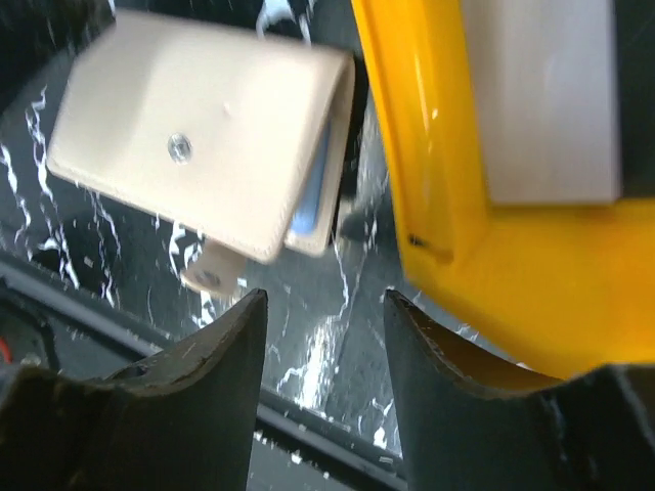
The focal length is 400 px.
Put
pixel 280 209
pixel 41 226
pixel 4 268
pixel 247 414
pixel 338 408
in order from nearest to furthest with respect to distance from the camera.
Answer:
1. pixel 247 414
2. pixel 280 209
3. pixel 338 408
4. pixel 41 226
5. pixel 4 268

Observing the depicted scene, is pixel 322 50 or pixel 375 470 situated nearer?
pixel 322 50

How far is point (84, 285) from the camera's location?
0.893 ft

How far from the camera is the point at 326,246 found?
176 millimetres

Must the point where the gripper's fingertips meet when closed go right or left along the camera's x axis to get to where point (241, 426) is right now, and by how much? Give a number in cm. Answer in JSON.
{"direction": "left", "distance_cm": 2.1}

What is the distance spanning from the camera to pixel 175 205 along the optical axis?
148mm

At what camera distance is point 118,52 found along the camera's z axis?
0.154m

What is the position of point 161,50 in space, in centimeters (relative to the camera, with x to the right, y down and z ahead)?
(-6.4, -7.5, 15.0)

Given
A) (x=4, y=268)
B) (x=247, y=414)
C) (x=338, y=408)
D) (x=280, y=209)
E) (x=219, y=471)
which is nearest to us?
(x=219, y=471)

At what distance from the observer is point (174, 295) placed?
0.234 m

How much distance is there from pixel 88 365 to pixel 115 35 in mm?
252

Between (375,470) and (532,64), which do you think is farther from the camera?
(375,470)

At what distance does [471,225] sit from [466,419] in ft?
0.233

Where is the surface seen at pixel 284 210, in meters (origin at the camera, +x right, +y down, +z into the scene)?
(-0.016, -0.013, 0.135)

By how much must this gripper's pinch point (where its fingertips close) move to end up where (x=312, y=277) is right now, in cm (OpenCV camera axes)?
(-0.7, -0.6, 3.8)

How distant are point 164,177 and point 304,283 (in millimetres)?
78

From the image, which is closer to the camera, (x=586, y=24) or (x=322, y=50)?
(x=586, y=24)

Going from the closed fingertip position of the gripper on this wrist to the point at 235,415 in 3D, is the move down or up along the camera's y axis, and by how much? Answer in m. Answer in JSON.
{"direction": "down", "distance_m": 0.021}

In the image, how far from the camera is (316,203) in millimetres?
167

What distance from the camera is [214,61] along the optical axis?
0.473 ft

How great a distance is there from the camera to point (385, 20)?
0.096 meters

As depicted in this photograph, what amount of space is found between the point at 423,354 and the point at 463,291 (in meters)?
0.033

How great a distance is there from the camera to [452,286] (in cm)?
11.5

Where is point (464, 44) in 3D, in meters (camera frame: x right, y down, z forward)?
(0.036, -0.056, 0.108)

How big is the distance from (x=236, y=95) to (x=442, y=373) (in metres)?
0.115

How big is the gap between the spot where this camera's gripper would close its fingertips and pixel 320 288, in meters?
0.038

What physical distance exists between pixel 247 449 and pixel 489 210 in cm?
10.6
